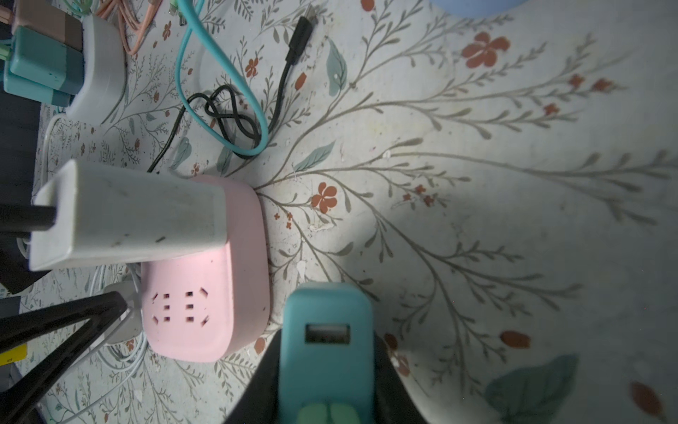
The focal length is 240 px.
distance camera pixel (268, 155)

About 0.153 m.

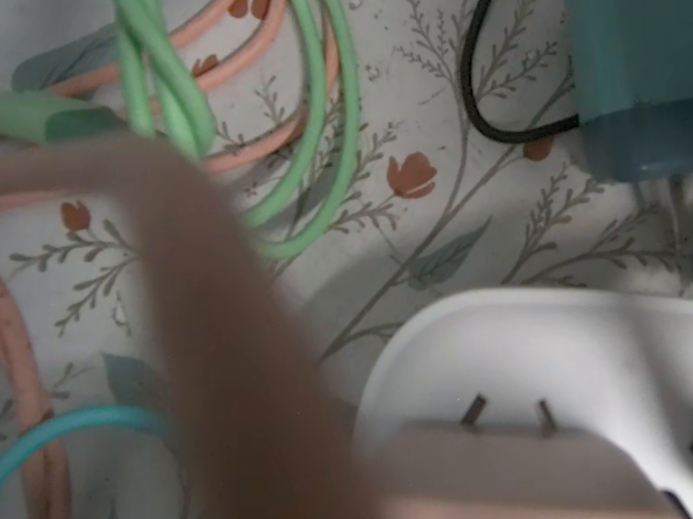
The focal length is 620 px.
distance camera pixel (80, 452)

About 0.157 m.

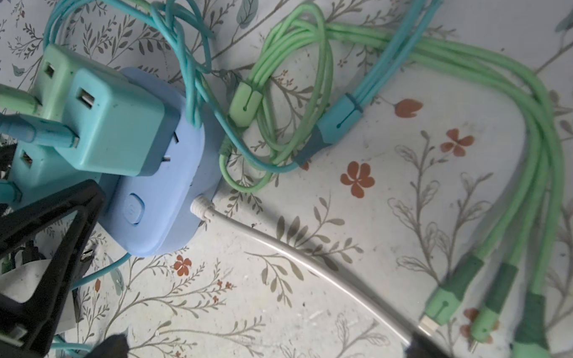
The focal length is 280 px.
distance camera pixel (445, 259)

About 0.133 m.

